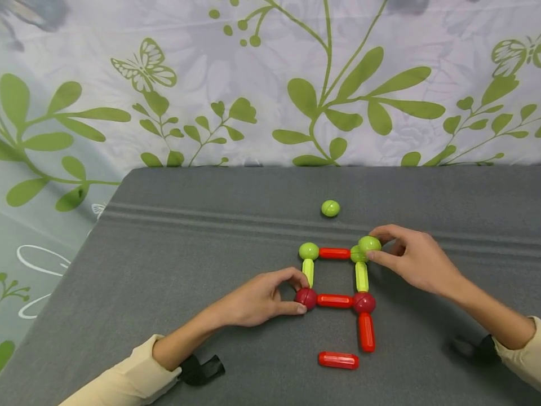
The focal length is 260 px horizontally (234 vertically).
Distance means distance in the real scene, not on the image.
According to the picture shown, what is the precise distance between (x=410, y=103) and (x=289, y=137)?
0.24m

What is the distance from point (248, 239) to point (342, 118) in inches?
12.27

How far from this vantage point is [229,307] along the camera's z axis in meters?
0.33

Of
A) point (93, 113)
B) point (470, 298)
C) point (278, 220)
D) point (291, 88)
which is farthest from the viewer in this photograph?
point (93, 113)

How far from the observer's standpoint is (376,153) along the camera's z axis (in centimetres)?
55.7

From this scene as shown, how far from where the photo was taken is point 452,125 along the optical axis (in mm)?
474

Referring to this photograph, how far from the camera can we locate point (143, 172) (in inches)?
25.93

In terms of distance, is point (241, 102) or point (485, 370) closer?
point (485, 370)

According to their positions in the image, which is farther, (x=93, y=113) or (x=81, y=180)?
(x=81, y=180)

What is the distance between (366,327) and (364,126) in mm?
393

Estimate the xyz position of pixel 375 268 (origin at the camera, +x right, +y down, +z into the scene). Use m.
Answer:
(0.174, 0.119, 0.422)

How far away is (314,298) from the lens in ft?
1.28

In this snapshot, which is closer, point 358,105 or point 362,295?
point 362,295

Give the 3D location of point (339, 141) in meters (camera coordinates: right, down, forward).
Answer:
(0.146, -0.142, 0.544)

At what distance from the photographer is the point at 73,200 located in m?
0.64

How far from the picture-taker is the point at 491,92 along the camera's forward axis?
1.377 ft

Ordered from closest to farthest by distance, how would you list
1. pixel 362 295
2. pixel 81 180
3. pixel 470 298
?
pixel 470 298, pixel 362 295, pixel 81 180

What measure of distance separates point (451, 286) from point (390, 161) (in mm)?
350

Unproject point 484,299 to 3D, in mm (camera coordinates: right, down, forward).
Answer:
(240, 120, 277)

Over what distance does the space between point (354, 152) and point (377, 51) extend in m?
0.22

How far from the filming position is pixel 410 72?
0.40m

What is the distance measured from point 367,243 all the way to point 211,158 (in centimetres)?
41.8

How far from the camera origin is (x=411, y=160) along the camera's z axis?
1.815 ft
